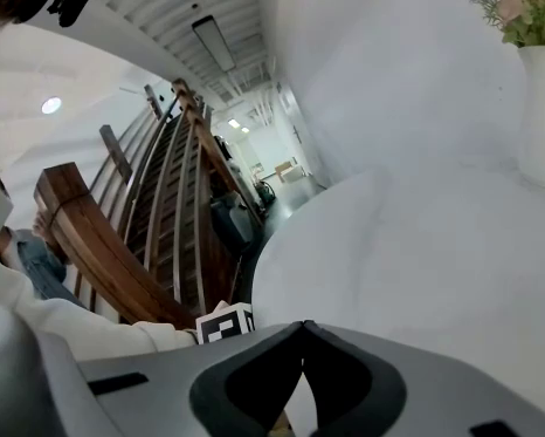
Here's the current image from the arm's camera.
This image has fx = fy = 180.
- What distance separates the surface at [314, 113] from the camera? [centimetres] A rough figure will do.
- The camera is 157 centimetres from the surface at [314, 113].
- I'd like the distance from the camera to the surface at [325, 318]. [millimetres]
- It's roughly 149 millimetres from the lens.
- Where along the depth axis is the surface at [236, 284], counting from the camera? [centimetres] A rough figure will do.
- About 154 centimetres from the camera.
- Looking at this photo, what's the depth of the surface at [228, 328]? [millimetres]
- 178 millimetres or so.
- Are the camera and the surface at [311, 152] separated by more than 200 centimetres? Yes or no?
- yes
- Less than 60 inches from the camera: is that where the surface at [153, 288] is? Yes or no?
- yes
